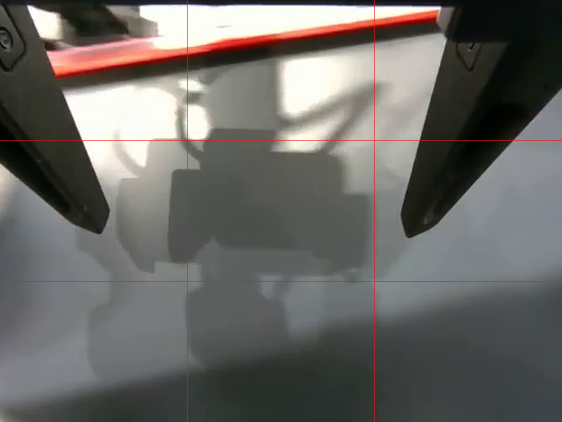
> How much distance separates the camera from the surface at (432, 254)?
Looks like 18 cm.
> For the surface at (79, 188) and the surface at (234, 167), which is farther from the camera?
I think the surface at (234, 167).
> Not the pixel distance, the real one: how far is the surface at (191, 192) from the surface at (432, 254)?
Looks like 12 cm.
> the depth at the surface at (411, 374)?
It's 18 cm away.
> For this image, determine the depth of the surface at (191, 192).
18 cm, roughly.
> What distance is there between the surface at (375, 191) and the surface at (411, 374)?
9 cm or so.
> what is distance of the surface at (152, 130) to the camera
Around 18 cm.
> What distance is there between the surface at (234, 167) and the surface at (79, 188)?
It comes to 8 cm.
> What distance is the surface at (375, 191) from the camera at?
About 18 cm from the camera.
